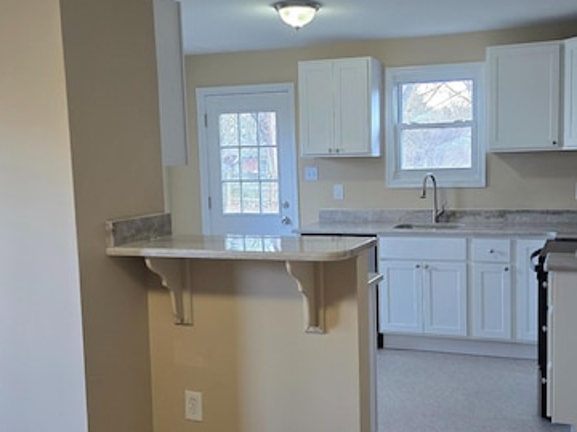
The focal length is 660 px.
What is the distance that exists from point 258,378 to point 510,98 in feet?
9.64

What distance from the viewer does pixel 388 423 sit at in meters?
3.43

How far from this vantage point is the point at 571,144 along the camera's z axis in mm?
4279

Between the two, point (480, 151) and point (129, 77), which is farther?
point (480, 151)

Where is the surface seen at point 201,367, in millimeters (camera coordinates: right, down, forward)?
(-340, 596, 2624)

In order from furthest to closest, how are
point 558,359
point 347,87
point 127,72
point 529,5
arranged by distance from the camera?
point 347,87 > point 529,5 > point 558,359 > point 127,72

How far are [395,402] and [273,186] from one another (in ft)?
7.67

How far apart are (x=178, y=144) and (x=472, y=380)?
2.37 meters

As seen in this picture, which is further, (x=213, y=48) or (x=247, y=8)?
(x=213, y=48)

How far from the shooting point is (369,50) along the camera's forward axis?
508cm

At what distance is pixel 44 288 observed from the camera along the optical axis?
7.75 ft

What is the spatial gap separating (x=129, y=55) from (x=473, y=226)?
302cm

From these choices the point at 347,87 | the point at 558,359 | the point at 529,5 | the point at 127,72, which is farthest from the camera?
the point at 347,87

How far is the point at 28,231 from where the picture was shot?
7.78ft

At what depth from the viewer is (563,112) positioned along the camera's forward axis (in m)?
4.35

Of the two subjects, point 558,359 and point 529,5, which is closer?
point 558,359

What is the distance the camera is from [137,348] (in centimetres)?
262

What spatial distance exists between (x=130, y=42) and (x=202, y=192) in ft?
10.5

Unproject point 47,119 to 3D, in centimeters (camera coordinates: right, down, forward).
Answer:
(-80, -32, 228)

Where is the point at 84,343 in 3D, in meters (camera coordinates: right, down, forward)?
(-0.70, 0.44, 2.32)

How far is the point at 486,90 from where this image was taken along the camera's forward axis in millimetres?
4696

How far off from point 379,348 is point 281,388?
243 cm

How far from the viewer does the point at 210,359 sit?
261 cm
